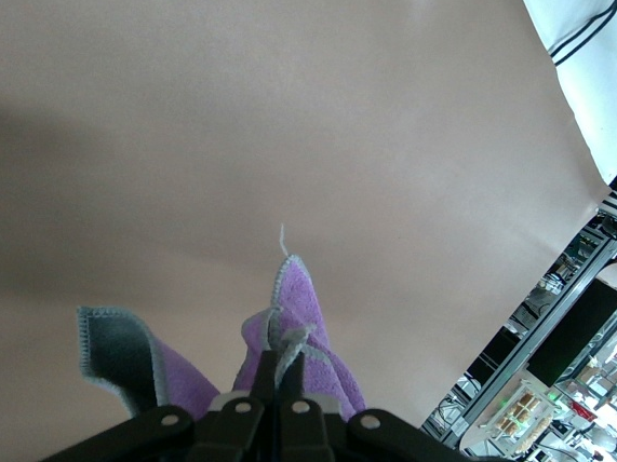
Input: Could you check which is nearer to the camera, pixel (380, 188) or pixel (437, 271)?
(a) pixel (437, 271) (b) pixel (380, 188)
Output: (b)
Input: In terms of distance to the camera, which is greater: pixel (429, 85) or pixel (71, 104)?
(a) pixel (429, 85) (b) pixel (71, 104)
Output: (a)
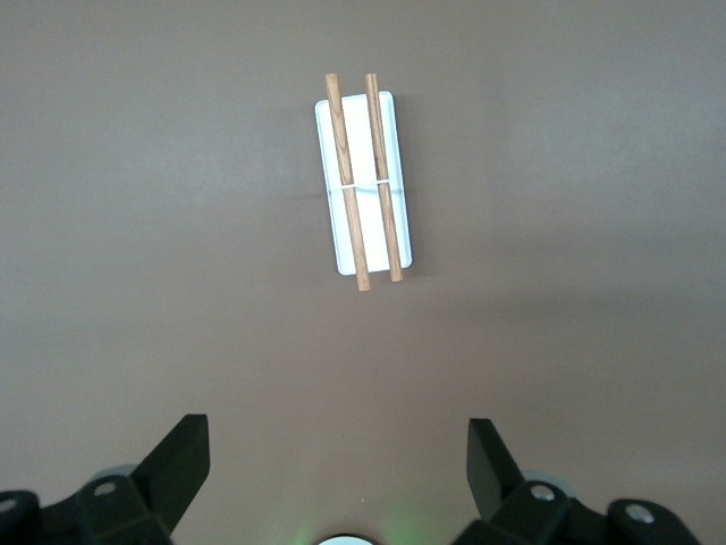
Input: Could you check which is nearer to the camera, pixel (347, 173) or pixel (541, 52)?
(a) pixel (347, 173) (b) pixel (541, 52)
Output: (a)
